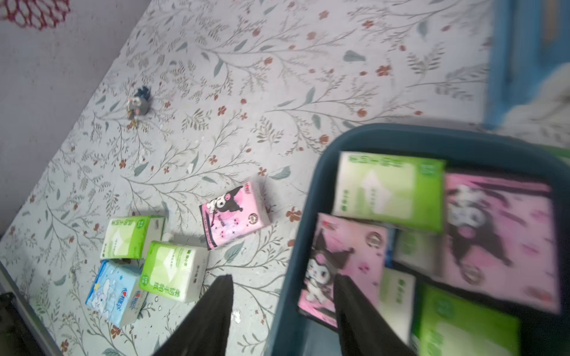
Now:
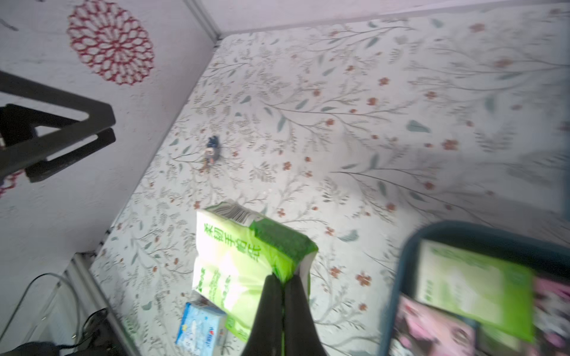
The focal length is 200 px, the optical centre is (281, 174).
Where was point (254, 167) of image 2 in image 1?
[187, 116]
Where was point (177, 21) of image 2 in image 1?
out of view
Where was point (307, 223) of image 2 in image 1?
[239, 166]
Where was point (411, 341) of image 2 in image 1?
[327, 256]
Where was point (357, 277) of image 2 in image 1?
[287, 213]
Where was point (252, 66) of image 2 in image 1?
[190, 11]
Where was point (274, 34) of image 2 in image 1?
out of view
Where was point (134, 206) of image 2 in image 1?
[51, 174]
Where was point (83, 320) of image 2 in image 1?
out of view
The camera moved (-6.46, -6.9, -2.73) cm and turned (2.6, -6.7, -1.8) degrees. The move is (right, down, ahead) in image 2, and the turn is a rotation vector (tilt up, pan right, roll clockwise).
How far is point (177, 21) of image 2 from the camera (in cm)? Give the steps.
In image 1: out of view, so can't triangulate
Depth ≈ 59.8 cm
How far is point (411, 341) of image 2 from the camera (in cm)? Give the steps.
In image 1: (327, 256)
Lens distortion: small, but non-square pixels can throw off triangulation
Depth ≈ 17.1 cm
